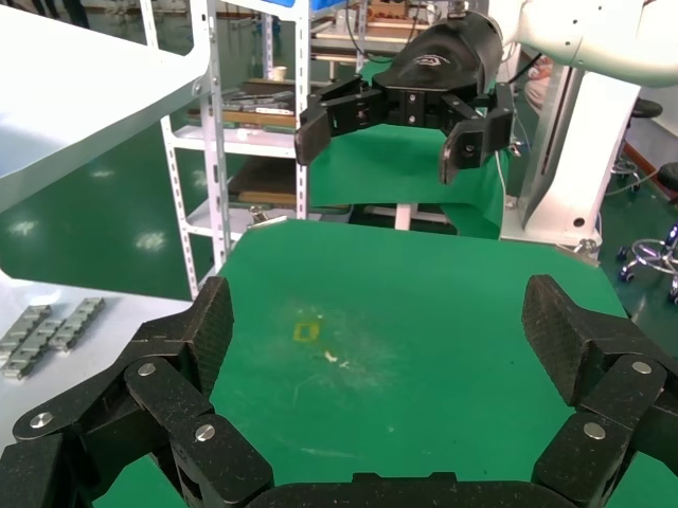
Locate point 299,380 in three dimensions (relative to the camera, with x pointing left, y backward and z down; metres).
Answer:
(0.044, -0.507, 0.140)

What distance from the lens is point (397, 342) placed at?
0.566 meters

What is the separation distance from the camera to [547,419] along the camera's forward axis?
0.478 meters

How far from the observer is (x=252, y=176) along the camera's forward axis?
196.1 centimetres

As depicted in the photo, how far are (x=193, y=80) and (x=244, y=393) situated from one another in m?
0.372

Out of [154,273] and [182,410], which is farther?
[154,273]

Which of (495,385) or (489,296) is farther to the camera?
(489,296)

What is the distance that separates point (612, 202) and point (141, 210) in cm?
287.2

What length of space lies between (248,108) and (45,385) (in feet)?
3.680

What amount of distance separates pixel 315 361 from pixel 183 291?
5.285ft

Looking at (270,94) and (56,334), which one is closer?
(56,334)

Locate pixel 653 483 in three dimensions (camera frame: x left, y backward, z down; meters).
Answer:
(-0.293, -0.419, 0.214)

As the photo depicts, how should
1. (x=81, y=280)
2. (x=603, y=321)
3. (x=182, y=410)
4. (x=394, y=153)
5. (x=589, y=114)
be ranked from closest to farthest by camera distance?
(x=182, y=410)
(x=603, y=321)
(x=394, y=153)
(x=589, y=114)
(x=81, y=280)

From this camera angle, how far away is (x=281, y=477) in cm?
40.8

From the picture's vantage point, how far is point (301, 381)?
50.5cm

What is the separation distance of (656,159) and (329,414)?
3.472 meters

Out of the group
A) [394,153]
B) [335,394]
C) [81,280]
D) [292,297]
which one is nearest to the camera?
[335,394]

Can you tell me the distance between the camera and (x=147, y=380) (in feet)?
0.338

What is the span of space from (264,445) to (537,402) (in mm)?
295

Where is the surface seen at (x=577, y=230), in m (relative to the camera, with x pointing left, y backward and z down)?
(-0.921, -1.759, -0.092)

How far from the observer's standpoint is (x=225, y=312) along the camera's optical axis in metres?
0.148

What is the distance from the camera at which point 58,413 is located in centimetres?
9.5

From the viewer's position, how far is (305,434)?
0.448 meters
